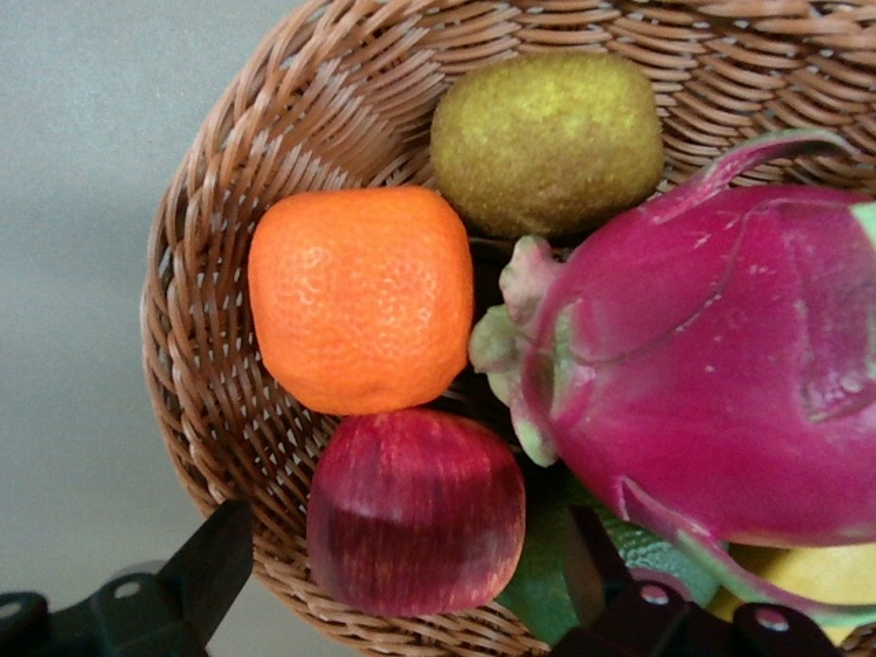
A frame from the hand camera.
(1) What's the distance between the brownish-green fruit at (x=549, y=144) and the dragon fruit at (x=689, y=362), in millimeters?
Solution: roughly 66 mm
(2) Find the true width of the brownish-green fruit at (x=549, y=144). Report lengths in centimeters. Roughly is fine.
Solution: roughly 6 cm
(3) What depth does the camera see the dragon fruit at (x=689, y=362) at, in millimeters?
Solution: roughly 116 mm
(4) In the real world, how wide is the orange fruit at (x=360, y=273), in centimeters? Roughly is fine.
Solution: roughly 6 cm
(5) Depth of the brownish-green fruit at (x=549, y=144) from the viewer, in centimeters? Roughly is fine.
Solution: roughly 14 cm
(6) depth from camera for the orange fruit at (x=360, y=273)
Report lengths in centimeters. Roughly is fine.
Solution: roughly 14 cm
